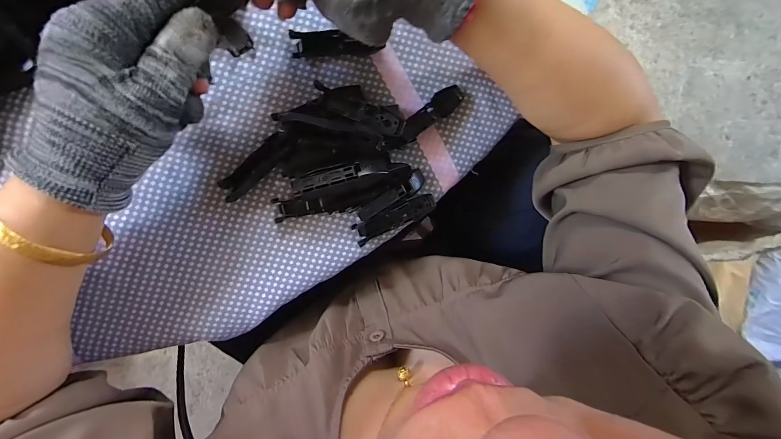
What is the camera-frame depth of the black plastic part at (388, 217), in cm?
26.7
